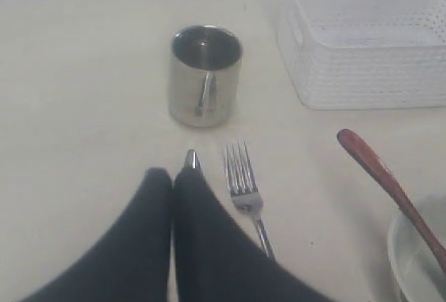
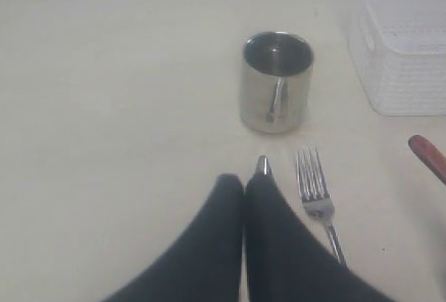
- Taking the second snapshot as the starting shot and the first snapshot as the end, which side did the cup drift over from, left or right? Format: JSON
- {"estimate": "right"}
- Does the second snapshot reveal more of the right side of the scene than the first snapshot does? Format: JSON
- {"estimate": "no"}
